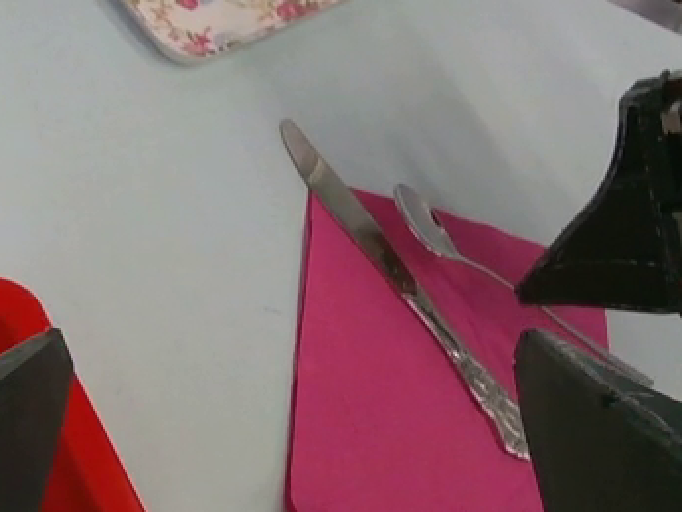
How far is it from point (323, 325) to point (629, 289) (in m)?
0.148

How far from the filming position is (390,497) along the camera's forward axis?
0.370 meters

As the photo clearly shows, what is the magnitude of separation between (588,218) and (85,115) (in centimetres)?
25.2

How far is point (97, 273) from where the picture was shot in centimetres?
35.6

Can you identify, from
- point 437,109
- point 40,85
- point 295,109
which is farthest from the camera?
point 437,109

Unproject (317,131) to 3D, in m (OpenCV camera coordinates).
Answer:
(-0.014, -0.072, 0.449)

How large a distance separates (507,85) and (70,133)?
300mm

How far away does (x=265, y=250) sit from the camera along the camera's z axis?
0.400m

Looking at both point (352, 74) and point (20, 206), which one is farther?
point (352, 74)

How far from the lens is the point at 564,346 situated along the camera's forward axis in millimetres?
134

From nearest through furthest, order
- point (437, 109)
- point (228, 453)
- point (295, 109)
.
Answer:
point (228, 453), point (295, 109), point (437, 109)

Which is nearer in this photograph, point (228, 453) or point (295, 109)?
point (228, 453)

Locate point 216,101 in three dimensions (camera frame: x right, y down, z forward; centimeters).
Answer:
(-7.0, -8.6, 42.7)

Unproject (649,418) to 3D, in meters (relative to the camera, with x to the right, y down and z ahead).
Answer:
(0.039, 0.021, 0.101)

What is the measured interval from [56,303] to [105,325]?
0.95 inches

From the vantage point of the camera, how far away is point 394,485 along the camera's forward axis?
373 mm

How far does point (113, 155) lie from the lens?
15.21 inches

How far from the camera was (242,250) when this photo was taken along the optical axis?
1.295 ft

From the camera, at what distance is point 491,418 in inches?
16.21

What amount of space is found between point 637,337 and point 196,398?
0.286 meters

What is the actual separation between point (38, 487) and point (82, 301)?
8.99 inches

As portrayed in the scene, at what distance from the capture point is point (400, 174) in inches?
18.18

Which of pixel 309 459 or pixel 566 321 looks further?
pixel 566 321
